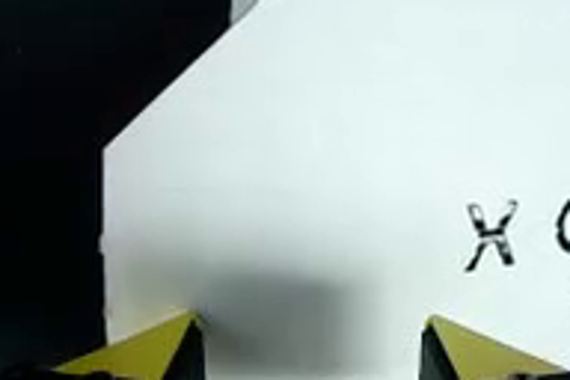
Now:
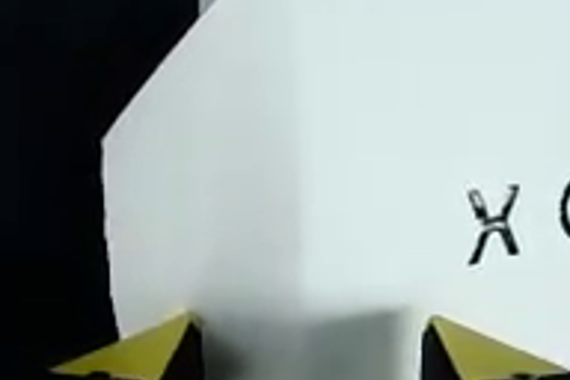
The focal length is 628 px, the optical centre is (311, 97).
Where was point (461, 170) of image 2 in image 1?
[463, 184]
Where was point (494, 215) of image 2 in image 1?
[491, 227]
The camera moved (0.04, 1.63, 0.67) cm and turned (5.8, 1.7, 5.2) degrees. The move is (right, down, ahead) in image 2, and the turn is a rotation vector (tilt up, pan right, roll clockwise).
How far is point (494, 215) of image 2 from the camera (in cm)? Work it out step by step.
Same point in image 1: (491, 227)
Lens distortion: too large to triangulate
Depth ≈ 12.6 cm
